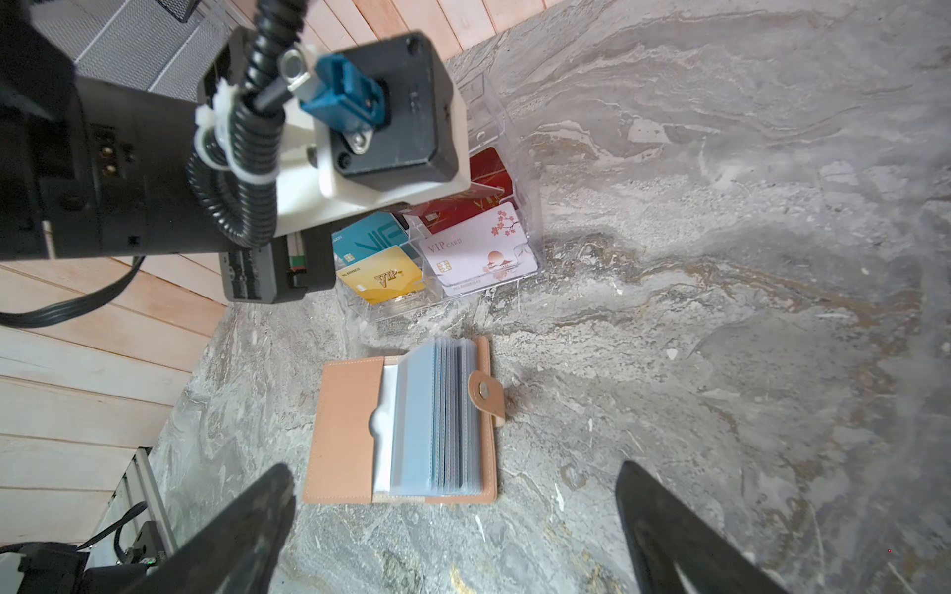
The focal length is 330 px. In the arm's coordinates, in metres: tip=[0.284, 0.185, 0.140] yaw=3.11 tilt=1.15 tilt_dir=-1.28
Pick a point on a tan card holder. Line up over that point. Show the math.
Tan card holder: at (344, 427)
Going straight down, the gripper lands at: (584, 499)
Gap right in the picture ≈ -0.177 m
Gap up in the picture ≈ 0.053 m
Picture right, in the arm's axes = (cos(yaw), sin(yaw)) = (cos(3.11), sin(3.11)) = (-1.000, 0.032)
Picture up, in the arm's axes = (-sin(yaw), cos(yaw)) = (-0.032, -1.000)
Move = gap right · picture right + gap up · picture up = -0.177 · (-1.000, 0.032) + 0.053 · (-0.032, -1.000) = (0.175, -0.059) m
New position = tip + move = (0.284, 0.185) + (0.175, -0.059) = (0.459, 0.126) m
Length of the move = √(0.175² + (-0.059)²) = 0.185 m
Lined up to begin with (within 0.02 m)? 0.185 ≥ 0.02, so no
